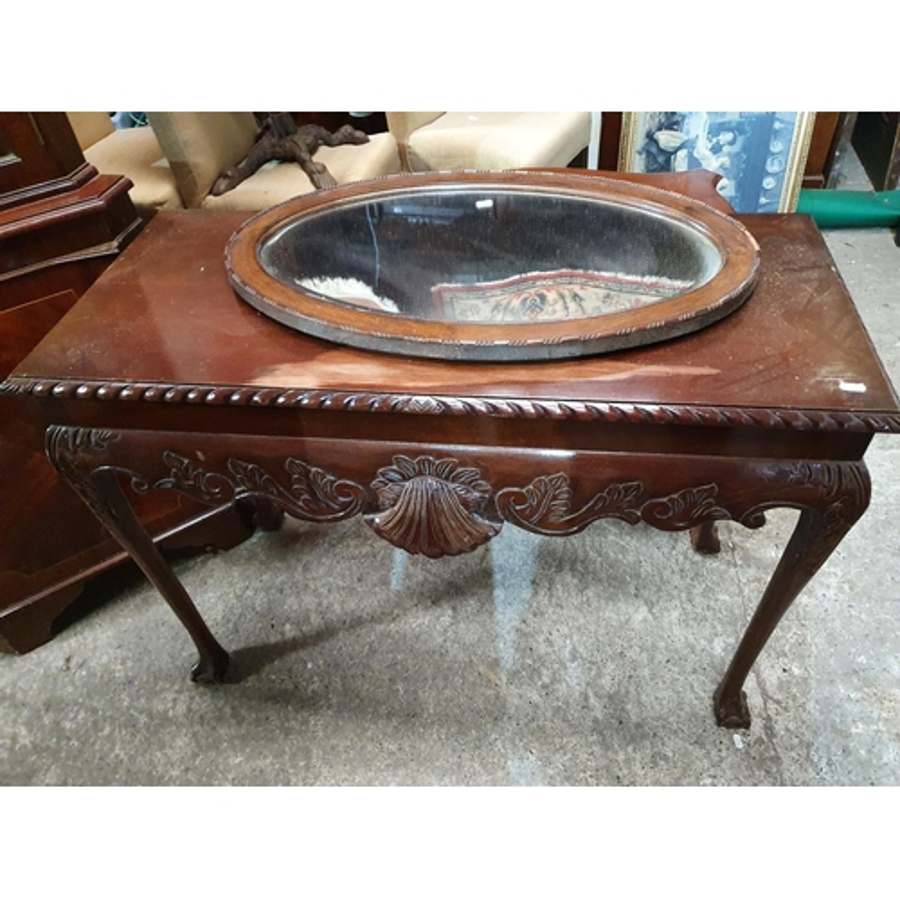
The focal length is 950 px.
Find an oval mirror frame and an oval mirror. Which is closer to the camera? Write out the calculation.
Oval mirror frame: pixel (492, 333), depth ≈ 128.2 cm
Oval mirror: pixel (492, 263), depth ≈ 164.5 cm
Depths: 128.2 < 164.5
Answer: oval mirror frame
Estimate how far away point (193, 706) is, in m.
1.737
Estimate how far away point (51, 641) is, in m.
1.873
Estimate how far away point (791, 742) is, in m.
1.623
